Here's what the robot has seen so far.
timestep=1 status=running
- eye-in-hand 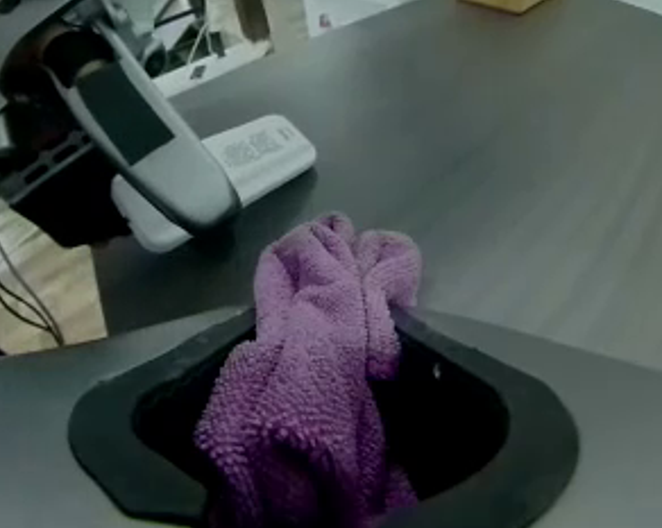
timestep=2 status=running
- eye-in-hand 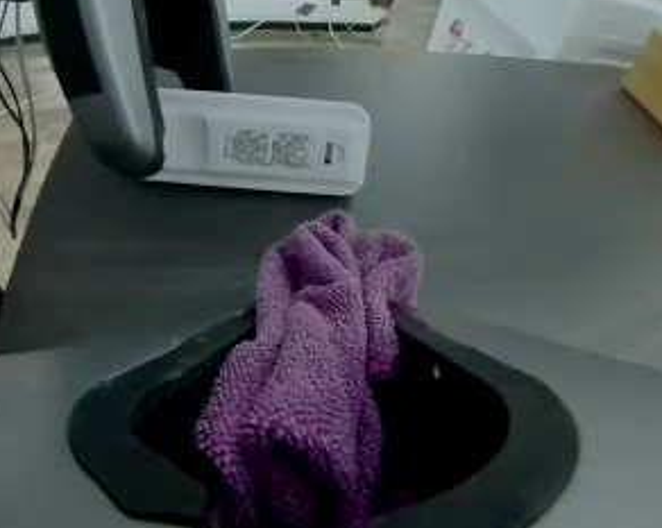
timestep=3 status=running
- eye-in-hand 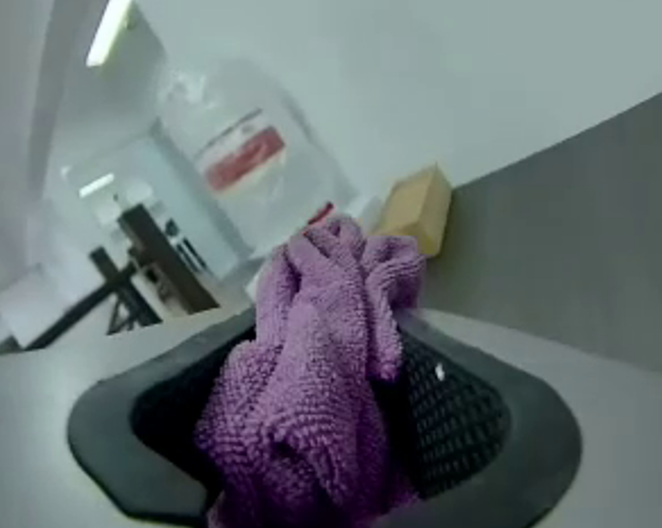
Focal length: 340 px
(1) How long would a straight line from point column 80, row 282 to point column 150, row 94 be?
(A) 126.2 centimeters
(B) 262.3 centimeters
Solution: (B) 262.3 centimeters
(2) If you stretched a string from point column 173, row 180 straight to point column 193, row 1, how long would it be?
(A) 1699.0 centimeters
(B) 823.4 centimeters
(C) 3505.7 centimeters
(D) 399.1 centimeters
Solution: (D) 399.1 centimeters
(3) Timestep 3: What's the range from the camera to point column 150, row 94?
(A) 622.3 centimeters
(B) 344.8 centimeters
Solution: (B) 344.8 centimeters
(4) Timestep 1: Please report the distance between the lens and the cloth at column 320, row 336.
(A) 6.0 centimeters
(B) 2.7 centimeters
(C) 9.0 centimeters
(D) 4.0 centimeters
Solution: (C) 9.0 centimeters
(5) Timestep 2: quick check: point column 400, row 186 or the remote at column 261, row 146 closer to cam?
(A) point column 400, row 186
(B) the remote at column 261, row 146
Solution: (B) the remote at column 261, row 146
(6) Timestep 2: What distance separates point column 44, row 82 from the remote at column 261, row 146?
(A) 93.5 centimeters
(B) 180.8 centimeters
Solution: (B) 180.8 centimeters
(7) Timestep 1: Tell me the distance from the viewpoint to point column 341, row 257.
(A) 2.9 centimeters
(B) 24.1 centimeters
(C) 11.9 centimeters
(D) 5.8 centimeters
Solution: (C) 11.9 centimeters
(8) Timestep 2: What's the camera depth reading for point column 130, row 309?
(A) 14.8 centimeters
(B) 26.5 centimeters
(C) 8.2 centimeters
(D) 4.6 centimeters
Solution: (A) 14.8 centimeters
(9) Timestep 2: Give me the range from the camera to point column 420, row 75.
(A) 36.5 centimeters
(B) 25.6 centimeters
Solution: (B) 25.6 centimeters
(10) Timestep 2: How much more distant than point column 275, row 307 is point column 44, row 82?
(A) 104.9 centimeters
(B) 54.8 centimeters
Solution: (A) 104.9 centimeters
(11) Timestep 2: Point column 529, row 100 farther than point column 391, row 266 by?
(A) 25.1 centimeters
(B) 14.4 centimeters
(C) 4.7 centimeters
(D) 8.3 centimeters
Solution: (B) 14.4 centimeters
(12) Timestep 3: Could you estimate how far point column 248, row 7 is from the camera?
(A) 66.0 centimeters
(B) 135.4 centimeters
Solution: (A) 66.0 centimeters
